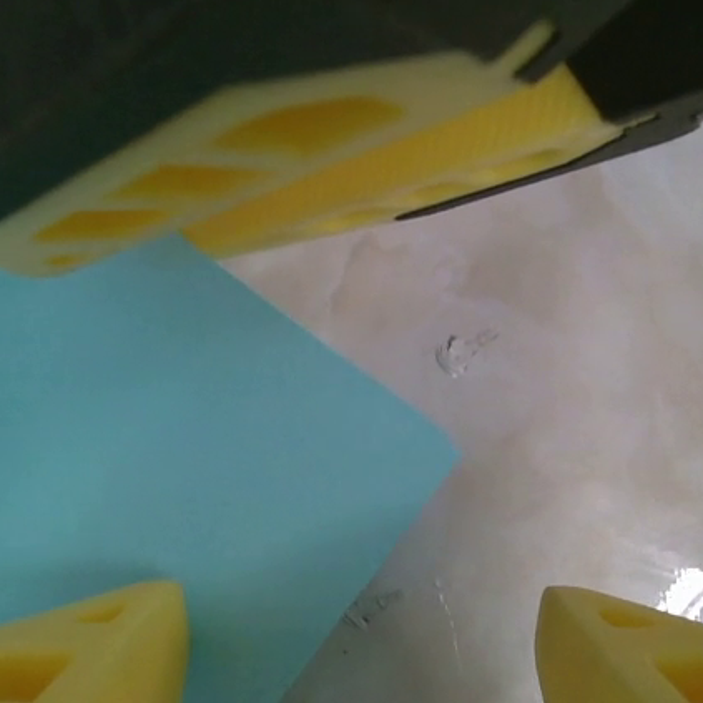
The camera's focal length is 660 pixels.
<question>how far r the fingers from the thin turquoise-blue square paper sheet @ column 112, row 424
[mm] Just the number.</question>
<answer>61</answer>
